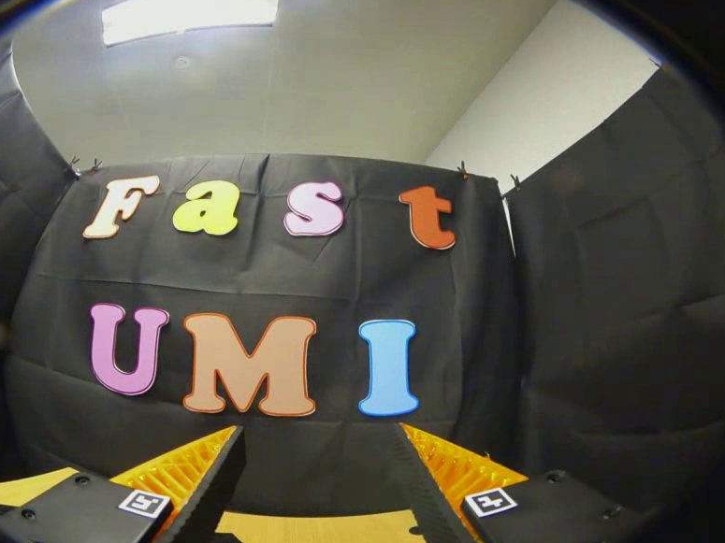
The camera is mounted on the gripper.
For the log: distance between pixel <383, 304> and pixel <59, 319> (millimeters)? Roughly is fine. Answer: 1004
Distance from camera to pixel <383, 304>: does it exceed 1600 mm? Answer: Nope
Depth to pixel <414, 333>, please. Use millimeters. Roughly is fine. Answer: 853
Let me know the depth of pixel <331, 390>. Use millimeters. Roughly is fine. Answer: 719
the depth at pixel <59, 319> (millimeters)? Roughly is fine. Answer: 575
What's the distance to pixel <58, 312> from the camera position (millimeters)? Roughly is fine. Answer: 581
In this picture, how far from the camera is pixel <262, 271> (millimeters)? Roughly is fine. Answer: 816
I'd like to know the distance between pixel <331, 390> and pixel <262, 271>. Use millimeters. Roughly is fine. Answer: 407
